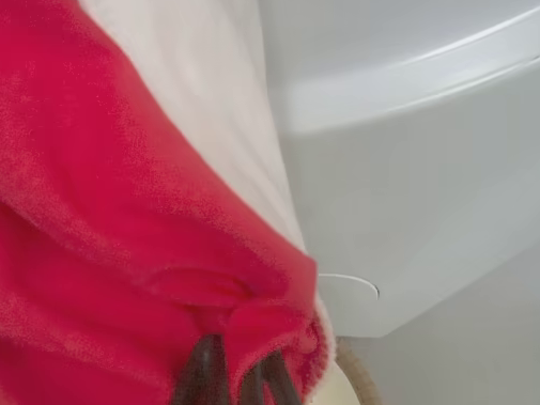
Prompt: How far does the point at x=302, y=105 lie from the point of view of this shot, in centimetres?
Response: Close to 22.4 cm.

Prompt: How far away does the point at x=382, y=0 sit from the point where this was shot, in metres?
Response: Approximately 0.195 m.

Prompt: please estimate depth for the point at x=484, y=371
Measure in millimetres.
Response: The point at x=484, y=371 sits about 519 mm away.

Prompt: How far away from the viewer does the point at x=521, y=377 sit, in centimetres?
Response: Its depth is about 53.2 cm.

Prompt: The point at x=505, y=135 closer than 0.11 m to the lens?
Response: No.

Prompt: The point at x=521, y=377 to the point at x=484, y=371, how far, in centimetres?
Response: Best guess: 4.6 cm.

